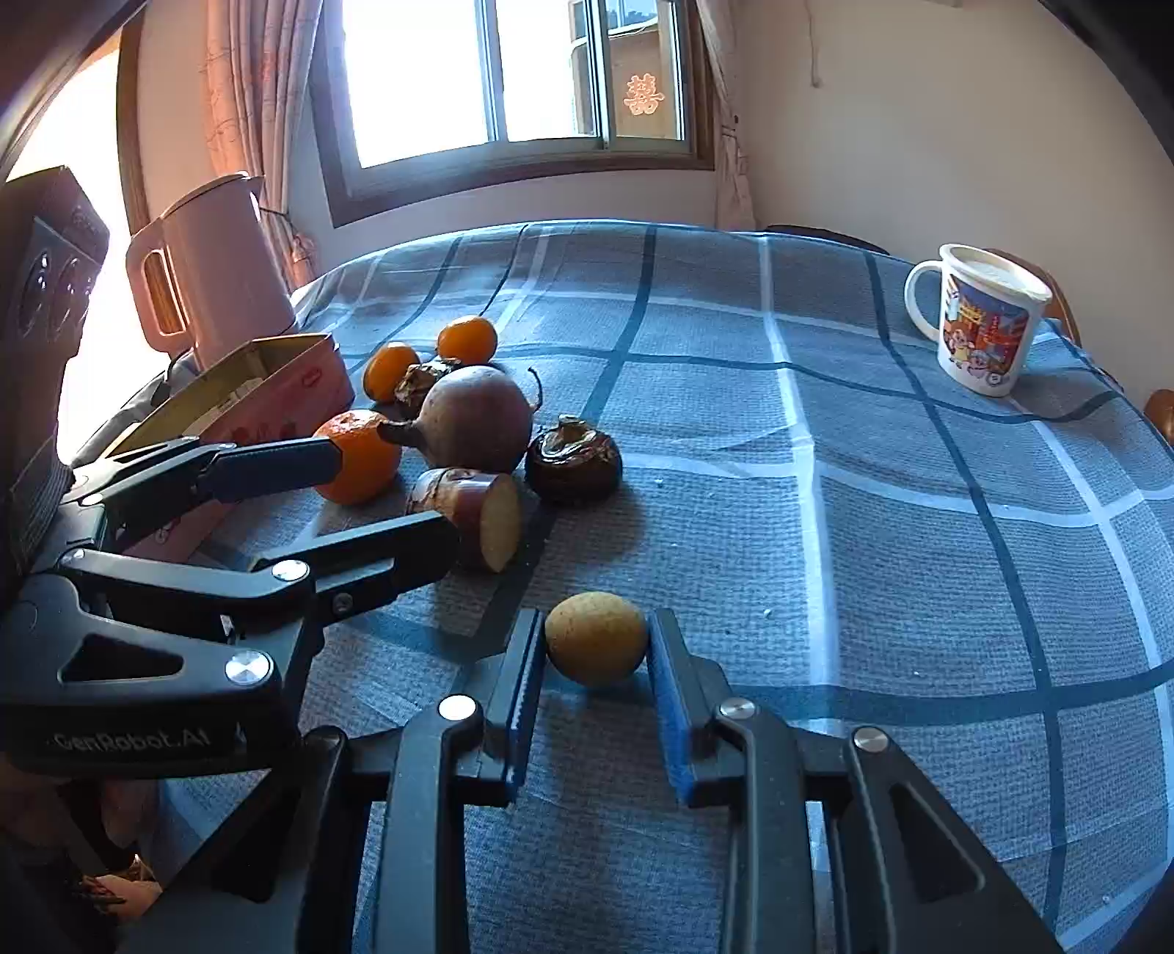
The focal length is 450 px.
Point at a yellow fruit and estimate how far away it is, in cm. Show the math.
Pixel: (596, 637)
Edge pixels: (585, 593), (608, 683)
Size in the image = √((608 - 585)² + (683 - 593)²) = 93 px
Actual size ≈ 2.4 cm
Distance = focal length · actual size / size in the image = 450 · 2.4 / 93 = 11.6 cm
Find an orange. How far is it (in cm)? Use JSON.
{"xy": [368, 459], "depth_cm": 17.7}
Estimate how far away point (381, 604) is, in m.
0.088
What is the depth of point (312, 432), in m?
0.244
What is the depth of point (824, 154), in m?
1.516
